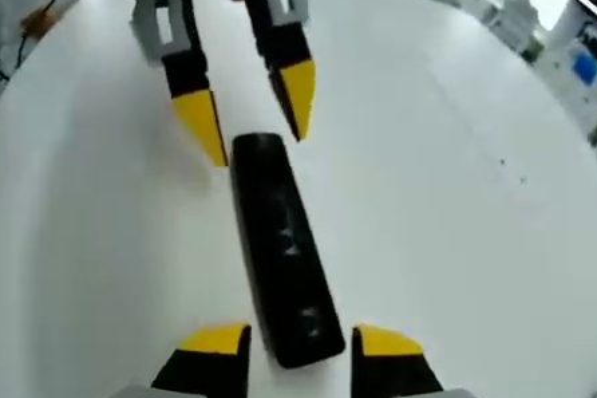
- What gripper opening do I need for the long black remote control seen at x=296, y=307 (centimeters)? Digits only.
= 4.1
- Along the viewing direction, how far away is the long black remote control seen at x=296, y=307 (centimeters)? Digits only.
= 14.1
